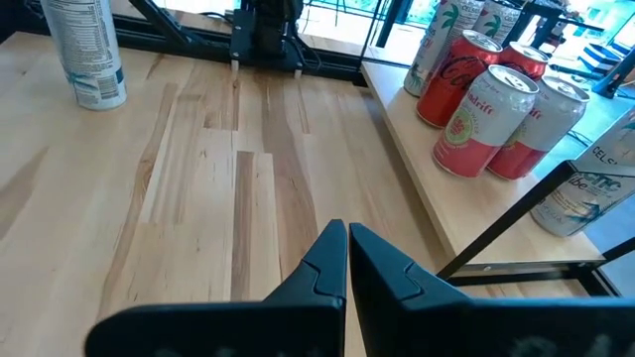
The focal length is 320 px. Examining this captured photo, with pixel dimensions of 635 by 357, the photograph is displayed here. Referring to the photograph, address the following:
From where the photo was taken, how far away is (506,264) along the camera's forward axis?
1.045 ft

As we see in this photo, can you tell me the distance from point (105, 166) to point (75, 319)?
16.2 centimetres

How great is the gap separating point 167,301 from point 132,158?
17.6 centimetres

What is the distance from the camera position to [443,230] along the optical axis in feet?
1.088

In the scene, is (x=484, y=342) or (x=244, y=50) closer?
(x=484, y=342)

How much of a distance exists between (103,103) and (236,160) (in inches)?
6.83

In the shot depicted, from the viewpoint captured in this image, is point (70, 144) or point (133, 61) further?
point (133, 61)

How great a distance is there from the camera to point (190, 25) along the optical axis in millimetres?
605

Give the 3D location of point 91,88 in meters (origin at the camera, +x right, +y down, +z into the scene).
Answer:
(-0.267, -0.104, 0.366)

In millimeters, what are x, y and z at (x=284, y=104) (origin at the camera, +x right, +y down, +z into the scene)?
(-61, -116, 500)

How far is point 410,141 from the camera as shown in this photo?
16.93 inches

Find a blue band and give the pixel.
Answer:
[120,75]

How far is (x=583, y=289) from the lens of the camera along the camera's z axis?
15.02 inches

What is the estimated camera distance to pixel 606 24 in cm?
347.6

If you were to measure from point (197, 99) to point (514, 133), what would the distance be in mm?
415

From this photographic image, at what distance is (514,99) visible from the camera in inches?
12.57

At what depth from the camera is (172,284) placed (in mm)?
269

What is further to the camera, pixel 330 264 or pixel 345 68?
pixel 345 68
